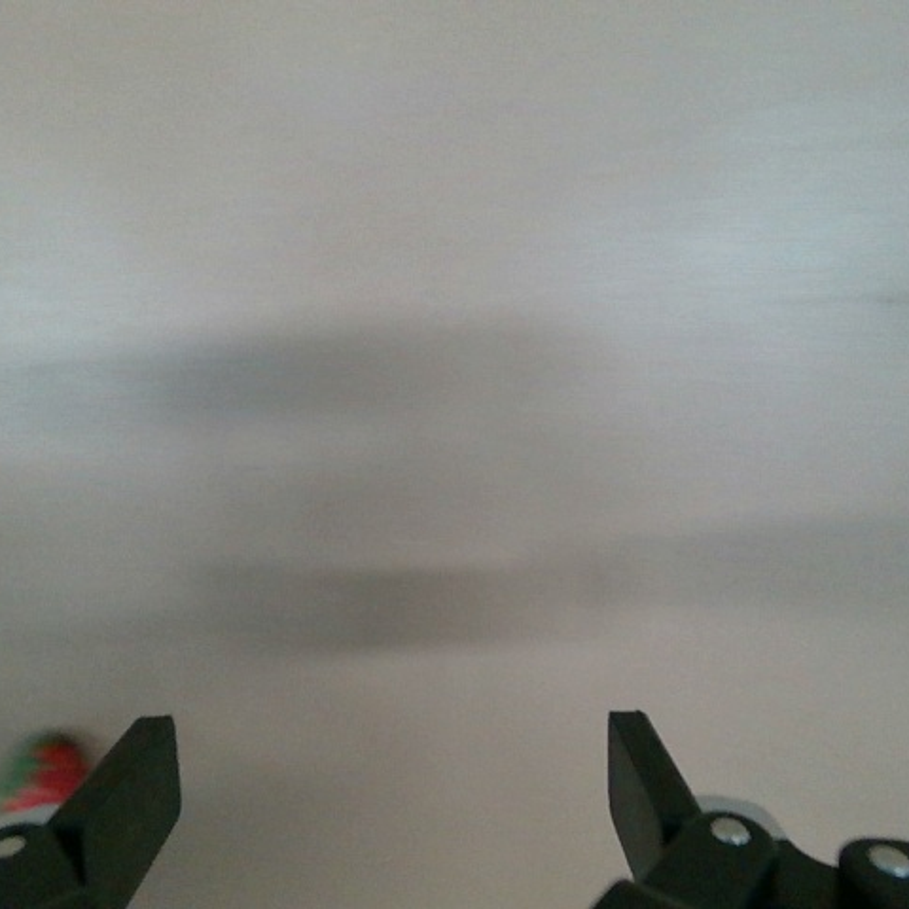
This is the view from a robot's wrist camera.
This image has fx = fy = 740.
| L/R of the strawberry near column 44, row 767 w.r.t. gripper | left |
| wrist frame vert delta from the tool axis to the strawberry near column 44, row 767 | down: 0.075 metres |
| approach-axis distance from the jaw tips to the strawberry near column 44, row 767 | 0.113 metres |
